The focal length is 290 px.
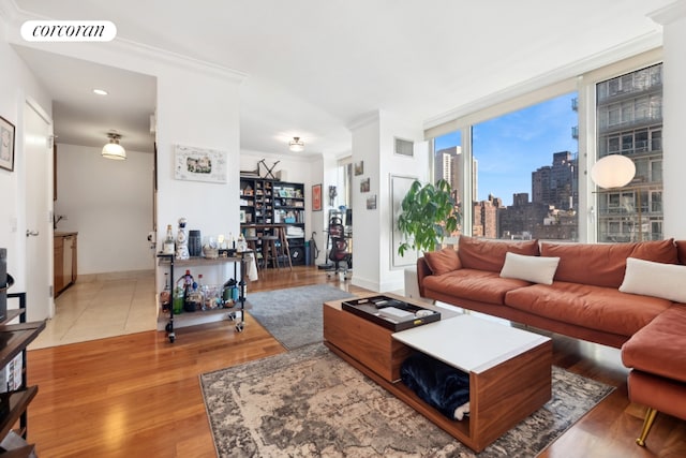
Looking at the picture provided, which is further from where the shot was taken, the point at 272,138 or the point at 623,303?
the point at 272,138

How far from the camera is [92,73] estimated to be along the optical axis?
9.17 ft

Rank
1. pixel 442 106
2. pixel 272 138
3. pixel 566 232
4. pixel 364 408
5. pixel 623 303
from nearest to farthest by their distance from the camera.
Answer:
pixel 364 408 → pixel 623 303 → pixel 566 232 → pixel 442 106 → pixel 272 138

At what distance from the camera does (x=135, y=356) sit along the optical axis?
2281mm

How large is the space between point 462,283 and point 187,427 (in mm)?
2451

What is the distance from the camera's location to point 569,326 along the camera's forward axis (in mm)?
2096

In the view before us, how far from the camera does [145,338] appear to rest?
8.68ft

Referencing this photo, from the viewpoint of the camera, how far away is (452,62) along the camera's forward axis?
3096 mm

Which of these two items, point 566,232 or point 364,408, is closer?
point 364,408

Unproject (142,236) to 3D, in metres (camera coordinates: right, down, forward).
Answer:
(-4.00, 0.15, 5.84)

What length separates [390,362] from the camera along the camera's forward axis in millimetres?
1705

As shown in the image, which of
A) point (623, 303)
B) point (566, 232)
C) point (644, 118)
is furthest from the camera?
point (566, 232)

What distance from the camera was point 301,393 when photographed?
5.76 feet

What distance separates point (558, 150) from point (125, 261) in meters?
7.26

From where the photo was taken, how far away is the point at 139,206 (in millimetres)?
5805

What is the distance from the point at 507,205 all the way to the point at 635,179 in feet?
4.17

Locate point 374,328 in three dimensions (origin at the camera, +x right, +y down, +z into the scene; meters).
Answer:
(0.20, 0.62, 1.83)

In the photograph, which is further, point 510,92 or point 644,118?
point 510,92

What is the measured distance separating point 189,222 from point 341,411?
2.34 meters

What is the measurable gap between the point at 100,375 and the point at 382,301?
6.57ft

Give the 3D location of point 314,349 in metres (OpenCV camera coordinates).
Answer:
(-0.23, 0.97, 2.37)

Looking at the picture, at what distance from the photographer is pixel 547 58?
3029 millimetres

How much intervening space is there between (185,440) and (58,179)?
5.98m
